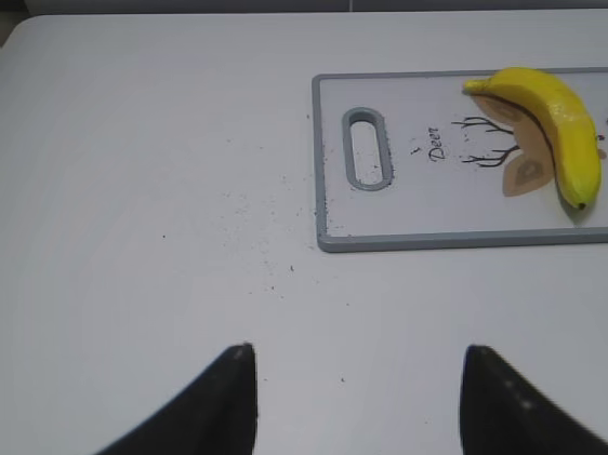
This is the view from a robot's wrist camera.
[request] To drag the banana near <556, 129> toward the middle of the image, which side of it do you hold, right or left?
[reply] left
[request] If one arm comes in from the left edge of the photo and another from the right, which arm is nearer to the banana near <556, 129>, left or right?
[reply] right
